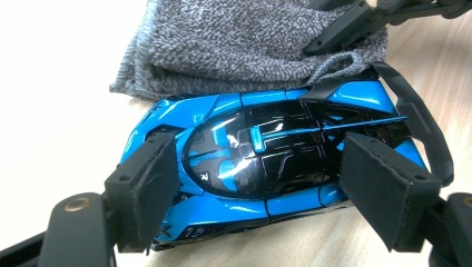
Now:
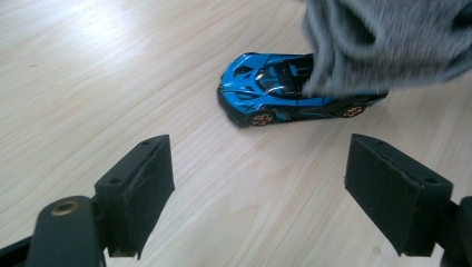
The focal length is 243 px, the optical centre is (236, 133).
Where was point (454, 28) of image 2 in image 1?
moved
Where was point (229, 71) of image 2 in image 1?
[139, 138]
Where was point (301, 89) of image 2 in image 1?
[271, 180]
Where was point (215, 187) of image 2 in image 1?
out of view
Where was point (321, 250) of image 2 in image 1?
out of view
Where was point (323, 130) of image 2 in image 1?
[322, 238]
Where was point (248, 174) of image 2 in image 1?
out of view
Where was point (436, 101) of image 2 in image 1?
out of view
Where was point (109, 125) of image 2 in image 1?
out of view
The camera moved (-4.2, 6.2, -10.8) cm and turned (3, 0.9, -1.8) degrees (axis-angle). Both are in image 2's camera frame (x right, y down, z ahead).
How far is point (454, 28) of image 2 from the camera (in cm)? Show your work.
In image 1: it moved, so can't triangulate
Depth by eye ≈ 13.5 cm
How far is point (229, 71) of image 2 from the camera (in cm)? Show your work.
In image 1: (139, 138)
Lens distortion: small
Corrected for the turn = (139, 138) rotated by (-3, -0.9, 1.8) degrees = (134, 148)
Parallax in x = 134 − 229 = -95 px
Pixels from centre = 134 − 236 = -102 px
Depth = (focal length × move right − pixels from centre × move ahead) / parallax = (243 × (-4.2) − (-102) × (-10.8)) / (-95) = (-1020.6 − 1101.6) / (-95) = -2122.2 / (-95) = 22.3 cm
